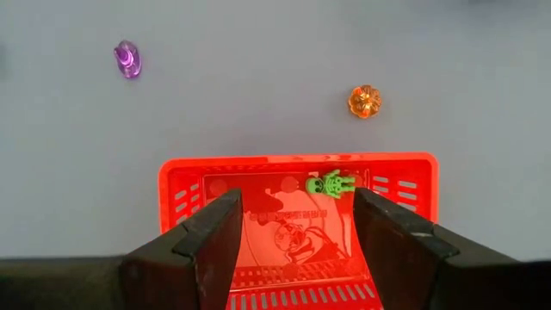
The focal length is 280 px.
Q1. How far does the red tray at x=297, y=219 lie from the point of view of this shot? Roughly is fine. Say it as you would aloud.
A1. Two hundred five millimetres

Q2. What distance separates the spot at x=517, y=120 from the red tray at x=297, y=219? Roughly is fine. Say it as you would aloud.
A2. Two hundred six millimetres

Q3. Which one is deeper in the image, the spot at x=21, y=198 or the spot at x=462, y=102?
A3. The spot at x=462, y=102

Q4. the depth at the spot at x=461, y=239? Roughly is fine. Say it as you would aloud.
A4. Sixty-seven millimetres

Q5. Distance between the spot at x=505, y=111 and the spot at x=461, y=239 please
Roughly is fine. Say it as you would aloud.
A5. Two hundred twenty-nine millimetres

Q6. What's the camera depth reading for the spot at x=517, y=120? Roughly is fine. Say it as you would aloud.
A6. Two hundred thirty-three millimetres

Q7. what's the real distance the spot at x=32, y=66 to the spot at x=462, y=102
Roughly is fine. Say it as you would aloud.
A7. Three hundred sixteen millimetres

